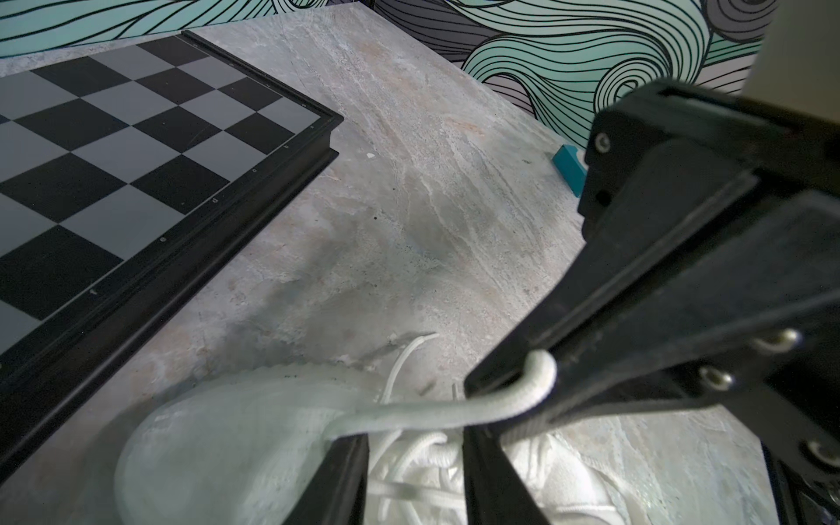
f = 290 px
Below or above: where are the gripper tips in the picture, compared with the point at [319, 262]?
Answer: The gripper tips appear below the point at [319, 262] in the picture.
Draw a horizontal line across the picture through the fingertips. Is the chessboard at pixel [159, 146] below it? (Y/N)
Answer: N.
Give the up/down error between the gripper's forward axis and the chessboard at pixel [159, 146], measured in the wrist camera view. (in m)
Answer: Around 0.068 meters up, I think.
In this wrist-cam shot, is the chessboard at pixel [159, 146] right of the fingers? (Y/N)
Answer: N
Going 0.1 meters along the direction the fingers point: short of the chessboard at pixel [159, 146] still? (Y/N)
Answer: Y
